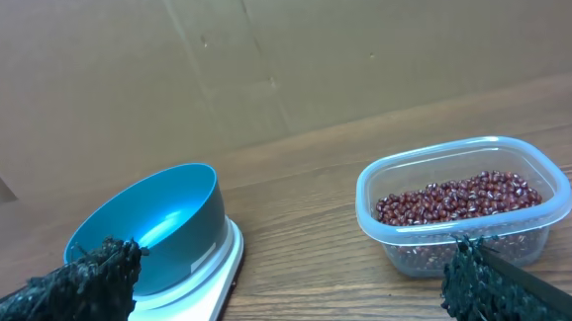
Would the NumPy slice img[:, :img.shape[1] // 2] include the part of the white scale located at column 193, row 300? Format: JSON
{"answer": "yes"}
After a pan to centre the white scale located at column 193, row 300 that goes twice as far as needed, on which side of centre does the white scale located at column 193, row 300 end up, right or left? Format: JSON
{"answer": "right"}
Which side should I shove the blue bowl located at column 166, row 212 from, right or left, so it slides out of the frame across the more distant side edge? Format: JSON
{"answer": "left"}
Is the blue bowl located at column 166, row 212 closer to the image's right edge than to its left edge? Format: JSON
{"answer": "no"}
